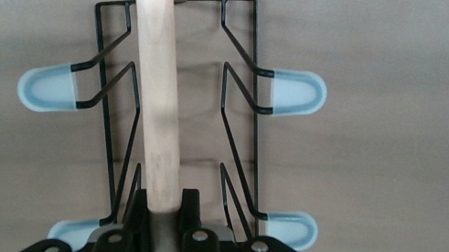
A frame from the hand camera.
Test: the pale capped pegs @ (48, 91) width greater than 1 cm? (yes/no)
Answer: yes
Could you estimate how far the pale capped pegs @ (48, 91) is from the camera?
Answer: about 14.5 cm
